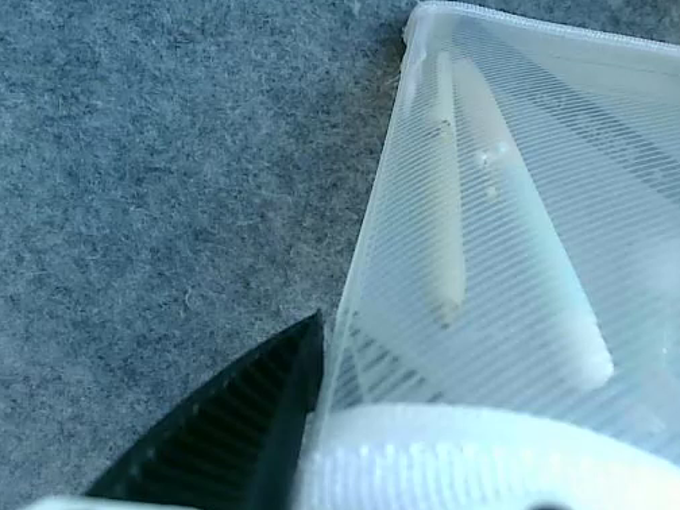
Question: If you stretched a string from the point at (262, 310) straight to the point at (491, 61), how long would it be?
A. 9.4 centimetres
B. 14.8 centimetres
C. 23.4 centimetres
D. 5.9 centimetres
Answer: B. 14.8 centimetres

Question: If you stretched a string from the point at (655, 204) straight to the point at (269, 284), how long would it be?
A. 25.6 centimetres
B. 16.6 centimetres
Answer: B. 16.6 centimetres

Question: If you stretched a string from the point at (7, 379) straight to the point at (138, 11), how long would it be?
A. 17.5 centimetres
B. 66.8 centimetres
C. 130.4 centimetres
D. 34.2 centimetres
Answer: A. 17.5 centimetres

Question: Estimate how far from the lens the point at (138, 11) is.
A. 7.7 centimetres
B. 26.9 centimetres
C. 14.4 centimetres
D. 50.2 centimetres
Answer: B. 26.9 centimetres

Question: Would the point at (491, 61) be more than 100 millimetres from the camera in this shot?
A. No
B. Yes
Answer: B. Yes

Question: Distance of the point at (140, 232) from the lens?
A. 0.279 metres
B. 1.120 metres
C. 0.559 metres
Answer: A. 0.279 metres

